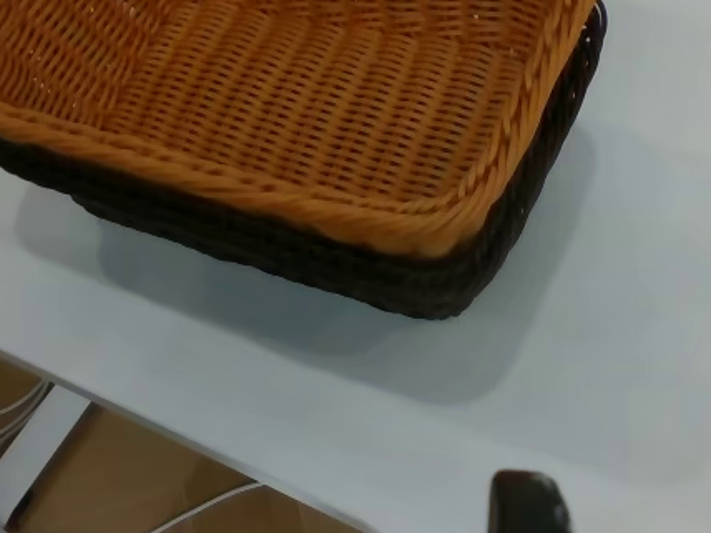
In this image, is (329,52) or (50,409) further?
(50,409)

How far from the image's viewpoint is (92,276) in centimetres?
57.3

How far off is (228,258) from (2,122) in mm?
135

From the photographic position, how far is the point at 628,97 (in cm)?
59.5

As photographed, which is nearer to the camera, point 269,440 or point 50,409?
point 269,440

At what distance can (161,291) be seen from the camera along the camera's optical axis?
56.3 cm

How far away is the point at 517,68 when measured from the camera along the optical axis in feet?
1.70

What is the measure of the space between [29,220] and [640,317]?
35.2 centimetres

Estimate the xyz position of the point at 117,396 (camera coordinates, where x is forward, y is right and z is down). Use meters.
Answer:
(0.533, -0.125, 0.068)

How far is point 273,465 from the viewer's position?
0.50m

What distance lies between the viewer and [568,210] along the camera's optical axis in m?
0.56

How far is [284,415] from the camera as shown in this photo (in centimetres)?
51.5

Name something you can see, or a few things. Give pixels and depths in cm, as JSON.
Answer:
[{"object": "brown basket", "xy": [279, 58], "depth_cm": 56.8}, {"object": "black basket", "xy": [379, 266], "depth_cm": 43.7}]

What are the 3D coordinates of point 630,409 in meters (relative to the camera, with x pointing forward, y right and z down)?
(0.496, 0.134, 0.070)

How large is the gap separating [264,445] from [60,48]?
9.54 inches

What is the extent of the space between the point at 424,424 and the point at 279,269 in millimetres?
107

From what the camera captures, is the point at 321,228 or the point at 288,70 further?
the point at 288,70

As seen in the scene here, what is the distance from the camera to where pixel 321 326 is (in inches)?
21.23
